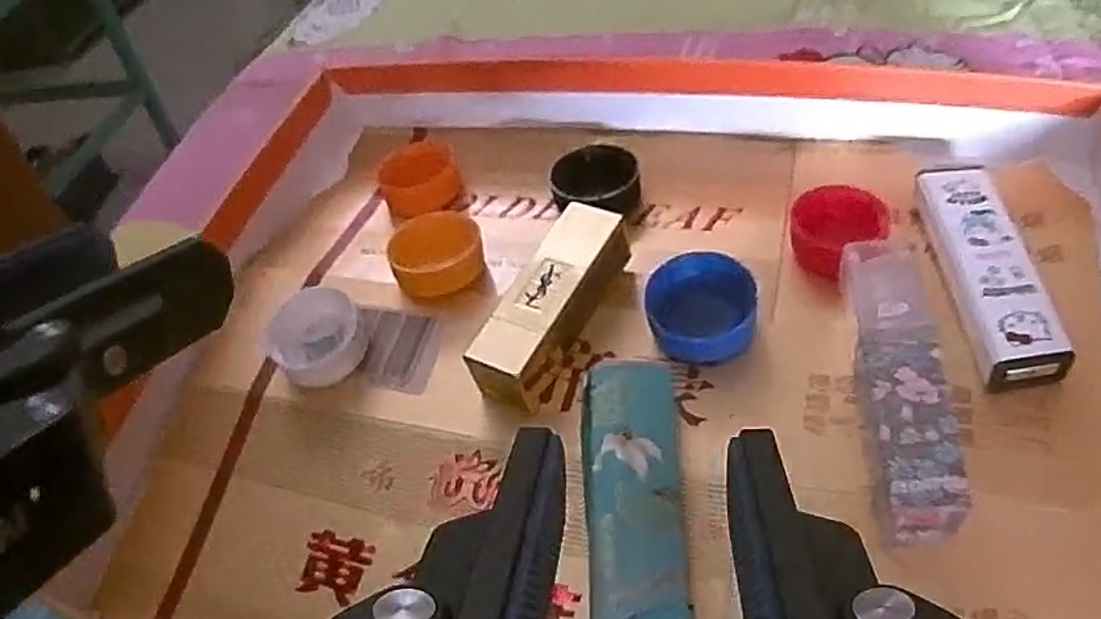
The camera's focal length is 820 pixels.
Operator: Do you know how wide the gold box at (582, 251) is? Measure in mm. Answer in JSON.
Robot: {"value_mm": 22}
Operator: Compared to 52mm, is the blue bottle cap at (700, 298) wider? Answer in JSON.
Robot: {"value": false}
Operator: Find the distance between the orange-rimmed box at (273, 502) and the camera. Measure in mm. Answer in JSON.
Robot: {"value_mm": 200}
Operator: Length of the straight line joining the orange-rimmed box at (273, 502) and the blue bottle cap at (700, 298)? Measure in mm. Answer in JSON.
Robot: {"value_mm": 133}
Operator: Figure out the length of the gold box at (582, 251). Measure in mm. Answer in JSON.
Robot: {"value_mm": 62}
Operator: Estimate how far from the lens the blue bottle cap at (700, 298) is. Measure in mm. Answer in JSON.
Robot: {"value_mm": 226}
